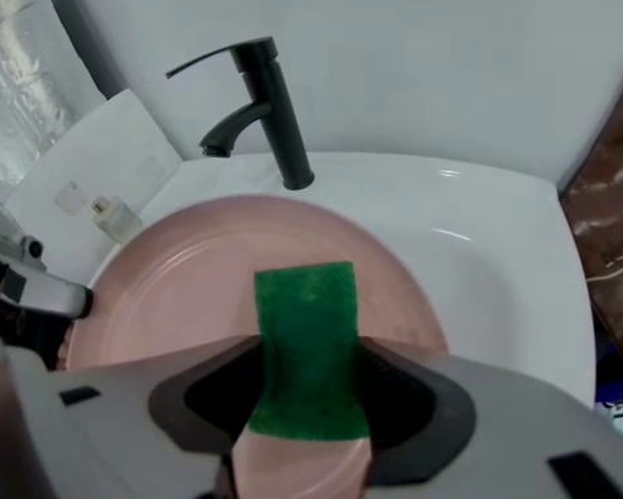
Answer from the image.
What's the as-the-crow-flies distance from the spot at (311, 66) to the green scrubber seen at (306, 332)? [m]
0.304m

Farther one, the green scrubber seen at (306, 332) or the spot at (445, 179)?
The spot at (445, 179)

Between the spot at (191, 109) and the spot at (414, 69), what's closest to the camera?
The spot at (414, 69)

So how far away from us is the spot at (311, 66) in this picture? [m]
0.206m

